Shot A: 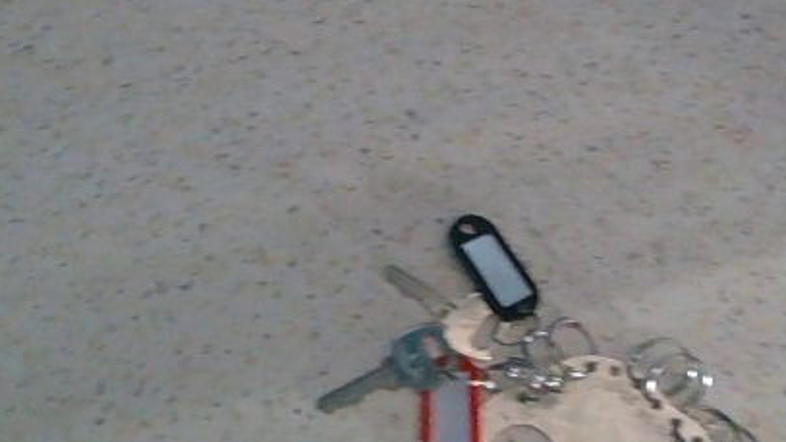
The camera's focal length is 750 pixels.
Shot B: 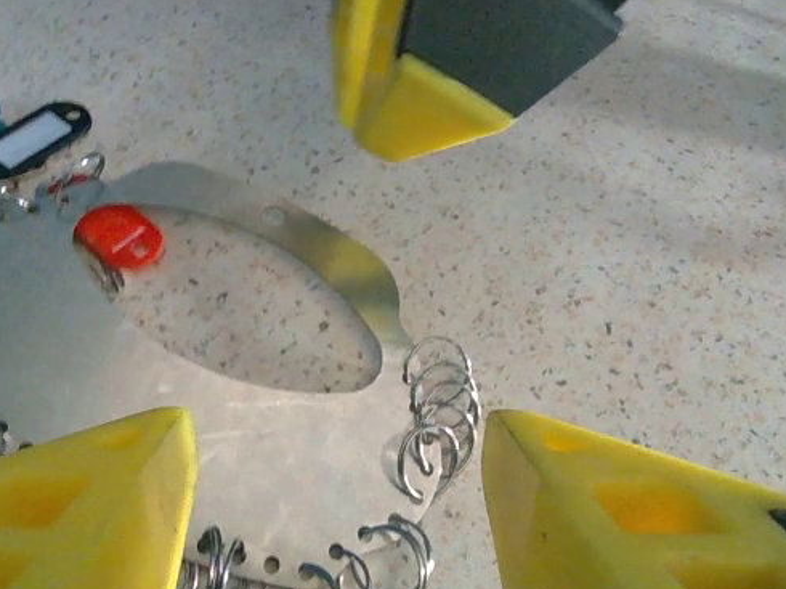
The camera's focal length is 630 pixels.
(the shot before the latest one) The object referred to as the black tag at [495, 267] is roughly 4.8 centimetres long.
